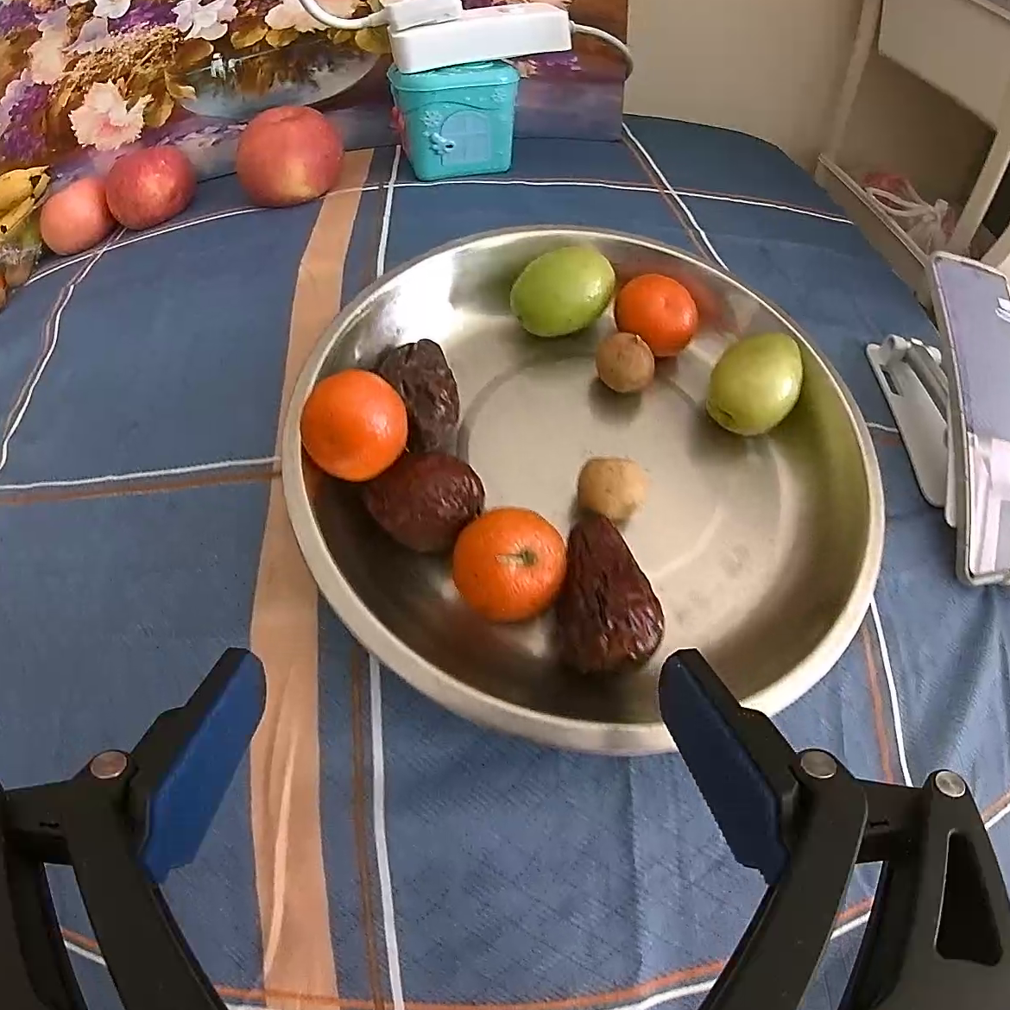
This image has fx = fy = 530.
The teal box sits twenty-seven centimetres from the camera.
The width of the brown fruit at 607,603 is three centimetres.
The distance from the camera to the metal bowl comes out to nineteen centimetres.
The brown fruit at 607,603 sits fifteen centimetres from the camera.
